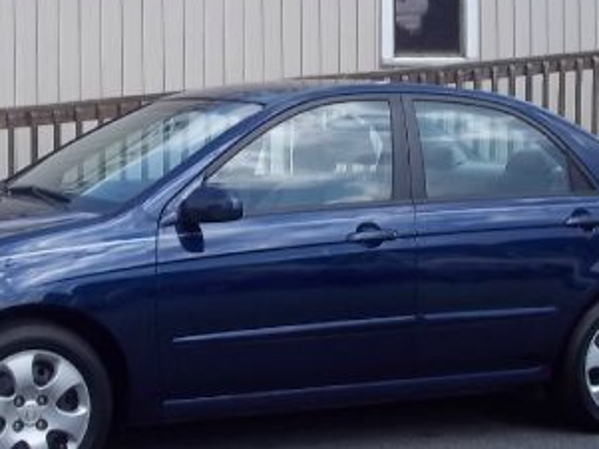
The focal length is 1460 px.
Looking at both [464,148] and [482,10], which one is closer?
[464,148]

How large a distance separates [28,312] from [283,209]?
3.76 ft

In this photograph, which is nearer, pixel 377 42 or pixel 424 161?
pixel 424 161

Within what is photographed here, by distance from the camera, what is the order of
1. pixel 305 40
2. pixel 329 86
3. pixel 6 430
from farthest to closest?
pixel 305 40
pixel 329 86
pixel 6 430

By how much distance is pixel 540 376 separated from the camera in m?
6.51

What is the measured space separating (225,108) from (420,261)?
1.06 meters

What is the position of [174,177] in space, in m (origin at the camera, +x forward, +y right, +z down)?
(5.75, -0.50, -0.18)

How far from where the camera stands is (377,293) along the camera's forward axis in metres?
6.02

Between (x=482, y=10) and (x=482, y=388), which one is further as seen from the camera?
(x=482, y=10)

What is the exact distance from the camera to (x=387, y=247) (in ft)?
19.8

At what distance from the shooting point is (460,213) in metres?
6.25

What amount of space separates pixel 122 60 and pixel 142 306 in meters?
5.77

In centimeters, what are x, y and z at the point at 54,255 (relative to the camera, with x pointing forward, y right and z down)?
(542, -91, 12)

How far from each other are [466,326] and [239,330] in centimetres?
105

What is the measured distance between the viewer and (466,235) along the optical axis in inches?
245

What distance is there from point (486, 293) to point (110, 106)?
372cm

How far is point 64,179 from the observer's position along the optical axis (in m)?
6.27

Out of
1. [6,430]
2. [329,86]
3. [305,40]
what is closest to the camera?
[6,430]

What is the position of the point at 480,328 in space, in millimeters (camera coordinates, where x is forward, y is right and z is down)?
(6266, 763, 439)

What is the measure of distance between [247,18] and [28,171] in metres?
4.98

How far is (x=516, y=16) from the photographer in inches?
490

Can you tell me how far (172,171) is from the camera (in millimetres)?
5786

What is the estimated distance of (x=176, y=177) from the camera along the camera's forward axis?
5754mm
